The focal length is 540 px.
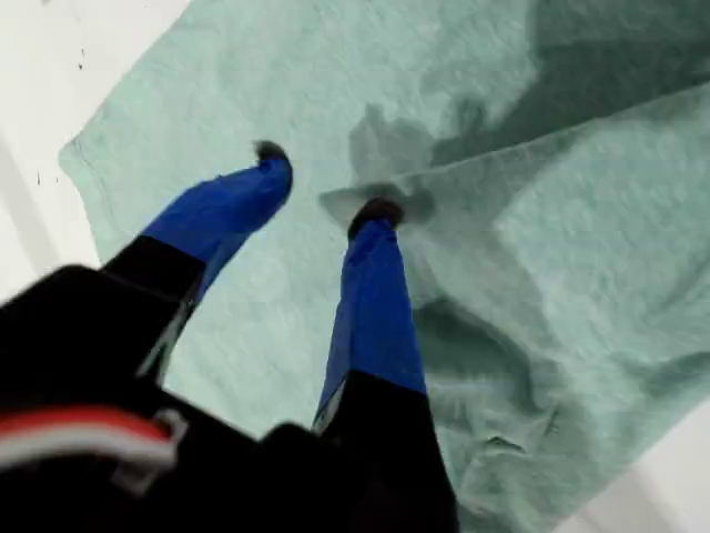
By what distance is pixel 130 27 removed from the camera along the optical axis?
9.79 inches

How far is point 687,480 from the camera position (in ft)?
0.589

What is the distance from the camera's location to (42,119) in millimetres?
303

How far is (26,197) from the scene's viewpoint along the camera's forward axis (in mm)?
334

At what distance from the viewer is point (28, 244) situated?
345 millimetres

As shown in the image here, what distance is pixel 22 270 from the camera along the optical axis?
13.96 inches

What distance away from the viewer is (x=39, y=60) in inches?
11.58

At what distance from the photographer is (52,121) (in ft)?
0.979
